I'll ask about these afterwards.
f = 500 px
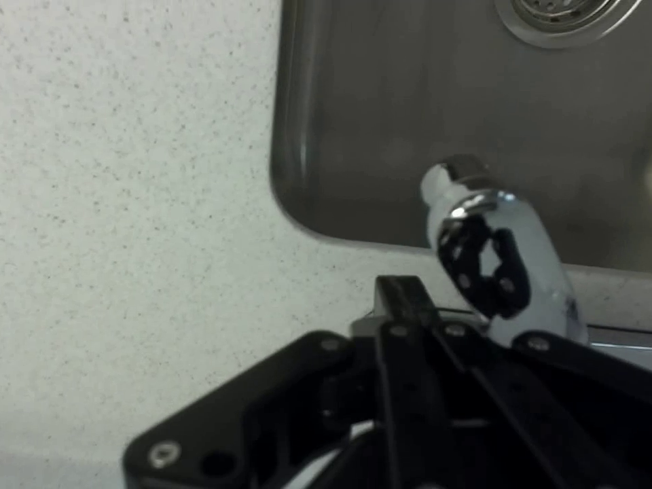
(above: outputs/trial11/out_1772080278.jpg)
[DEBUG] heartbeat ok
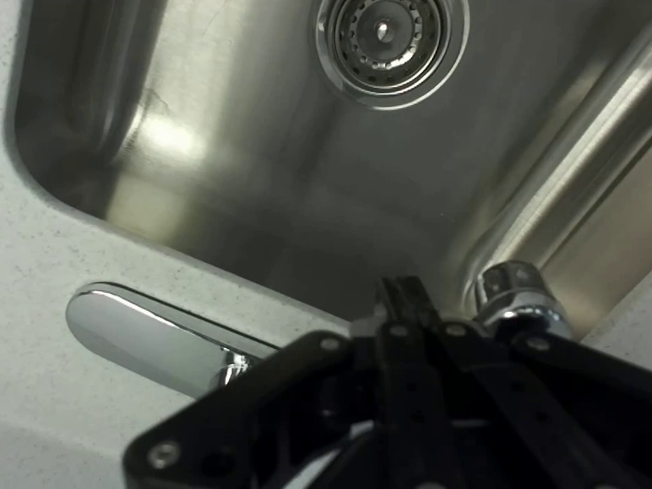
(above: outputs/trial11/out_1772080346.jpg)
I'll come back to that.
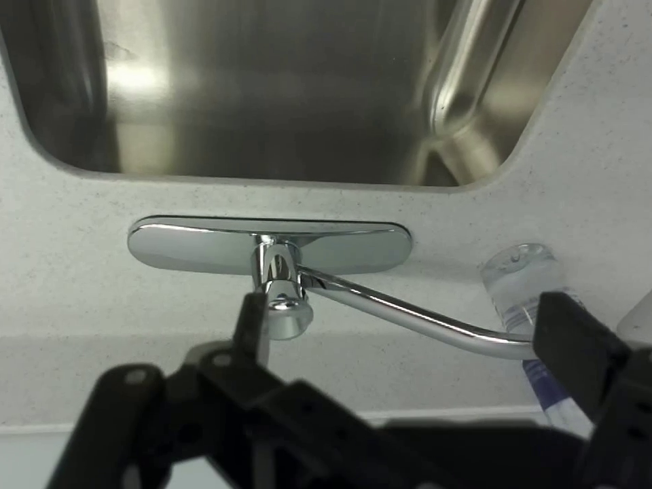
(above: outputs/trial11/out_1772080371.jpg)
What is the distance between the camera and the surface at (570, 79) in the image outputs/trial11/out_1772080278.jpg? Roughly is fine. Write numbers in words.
Forty centimetres.
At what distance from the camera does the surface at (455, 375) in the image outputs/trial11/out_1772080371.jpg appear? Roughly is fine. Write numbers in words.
Fifty-six centimetres.
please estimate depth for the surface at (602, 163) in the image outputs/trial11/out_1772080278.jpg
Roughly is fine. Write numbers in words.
Forty-three centimetres.
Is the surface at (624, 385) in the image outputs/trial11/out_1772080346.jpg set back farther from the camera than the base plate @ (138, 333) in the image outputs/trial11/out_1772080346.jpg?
No.
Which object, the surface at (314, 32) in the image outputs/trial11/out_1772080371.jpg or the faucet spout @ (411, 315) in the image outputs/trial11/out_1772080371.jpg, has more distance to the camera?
The surface at (314, 32) in the image outputs/trial11/out_1772080371.jpg.
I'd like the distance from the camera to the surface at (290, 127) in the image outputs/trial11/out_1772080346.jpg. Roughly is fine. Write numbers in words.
Forty-three centimetres.
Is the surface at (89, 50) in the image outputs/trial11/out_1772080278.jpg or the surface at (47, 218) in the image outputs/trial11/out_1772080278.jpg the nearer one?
The surface at (89, 50) in the image outputs/trial11/out_1772080278.jpg.
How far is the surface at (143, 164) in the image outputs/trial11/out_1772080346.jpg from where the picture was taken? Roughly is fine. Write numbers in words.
Forty-two centimetres.
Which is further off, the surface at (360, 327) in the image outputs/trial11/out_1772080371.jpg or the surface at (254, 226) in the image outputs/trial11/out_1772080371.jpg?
The surface at (360, 327) in the image outputs/trial11/out_1772080371.jpg.
